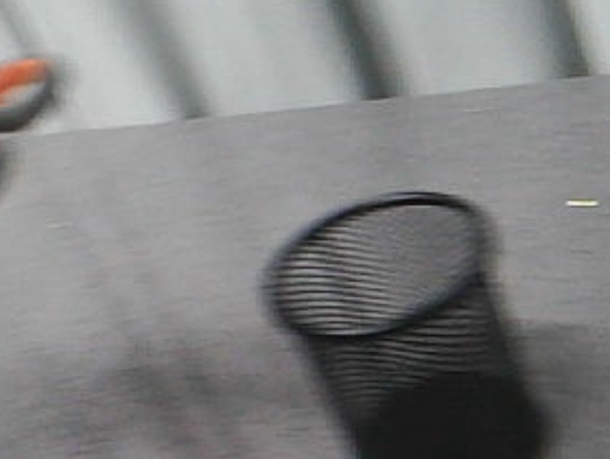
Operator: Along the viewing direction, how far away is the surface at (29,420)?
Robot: Approximately 0.550 meters.
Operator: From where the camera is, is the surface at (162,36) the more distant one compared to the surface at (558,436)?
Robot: Yes.
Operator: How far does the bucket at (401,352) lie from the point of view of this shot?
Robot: Somewhere near 0.368 meters.
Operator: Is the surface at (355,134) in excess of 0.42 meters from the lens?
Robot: Yes.
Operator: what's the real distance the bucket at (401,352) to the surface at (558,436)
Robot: Roughly 0.095 meters in a straight line.
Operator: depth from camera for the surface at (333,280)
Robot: Somewhere near 0.437 meters.
